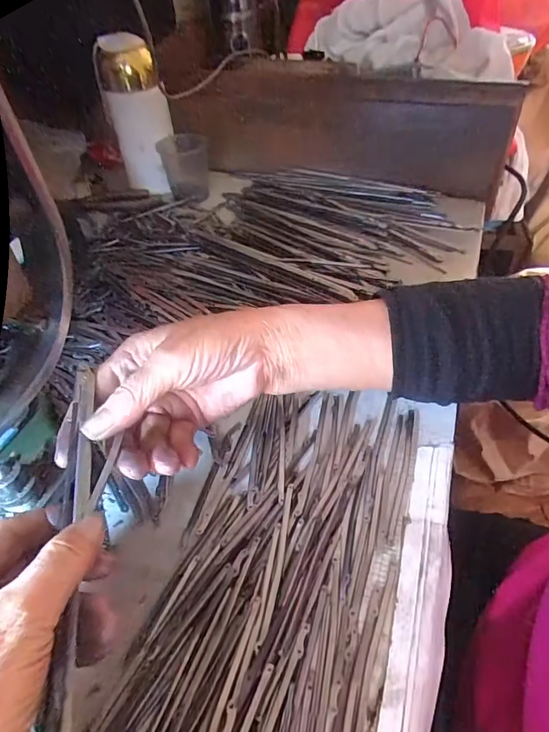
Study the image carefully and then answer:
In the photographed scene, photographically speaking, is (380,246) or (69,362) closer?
(69,362)

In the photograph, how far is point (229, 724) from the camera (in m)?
0.198

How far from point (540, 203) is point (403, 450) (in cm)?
163.4

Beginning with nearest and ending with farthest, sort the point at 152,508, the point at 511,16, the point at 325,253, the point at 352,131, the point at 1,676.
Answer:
the point at 1,676
the point at 152,508
the point at 325,253
the point at 352,131
the point at 511,16

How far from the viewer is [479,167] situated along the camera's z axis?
0.559 m

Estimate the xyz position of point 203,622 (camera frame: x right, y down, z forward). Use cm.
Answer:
(-3.6, 12.9, 22.8)

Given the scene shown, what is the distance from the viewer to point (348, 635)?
8.75 inches

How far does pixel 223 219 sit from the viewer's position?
512mm

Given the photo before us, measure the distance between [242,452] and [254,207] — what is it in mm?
329

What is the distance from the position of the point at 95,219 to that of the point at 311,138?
0.939 ft

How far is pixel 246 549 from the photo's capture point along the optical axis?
0.250 m

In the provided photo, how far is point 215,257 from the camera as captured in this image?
429mm

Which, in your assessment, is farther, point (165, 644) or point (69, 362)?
point (69, 362)

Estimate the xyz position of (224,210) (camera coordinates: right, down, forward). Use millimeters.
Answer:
(-58, -182, 527)

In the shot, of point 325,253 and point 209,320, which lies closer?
point 209,320

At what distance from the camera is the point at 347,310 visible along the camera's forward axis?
11.36 inches

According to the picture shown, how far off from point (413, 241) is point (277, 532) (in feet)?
1.104

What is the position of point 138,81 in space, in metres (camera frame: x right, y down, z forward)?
(-0.147, -0.307, 0.488)

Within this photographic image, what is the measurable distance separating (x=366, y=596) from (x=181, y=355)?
162 millimetres

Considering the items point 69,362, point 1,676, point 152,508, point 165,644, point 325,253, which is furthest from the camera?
point 325,253

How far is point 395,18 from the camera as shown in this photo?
1.999ft

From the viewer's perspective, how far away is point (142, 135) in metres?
0.504

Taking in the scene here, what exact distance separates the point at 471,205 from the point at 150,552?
49.1 centimetres
